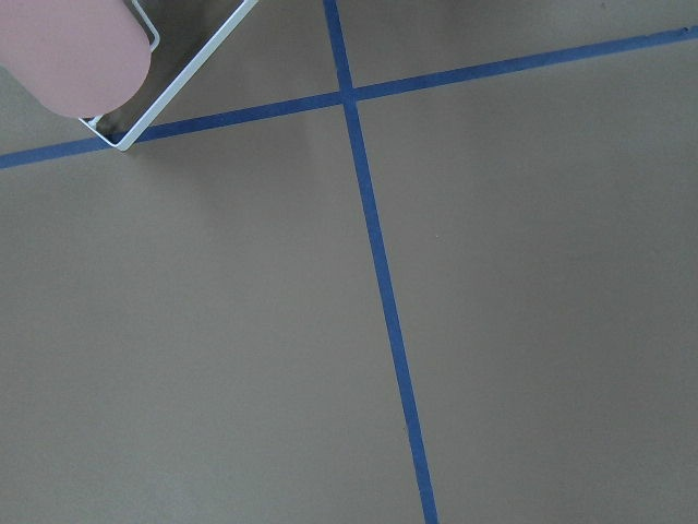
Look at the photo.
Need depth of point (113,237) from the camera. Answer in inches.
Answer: about 14.7 inches
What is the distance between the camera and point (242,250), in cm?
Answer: about 37.5 centimeters
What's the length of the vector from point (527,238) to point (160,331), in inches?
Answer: about 11.1 inches
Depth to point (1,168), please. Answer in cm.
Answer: about 37.0 centimeters
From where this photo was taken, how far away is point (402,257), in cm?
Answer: about 37.9 centimeters
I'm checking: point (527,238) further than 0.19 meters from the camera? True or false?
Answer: true
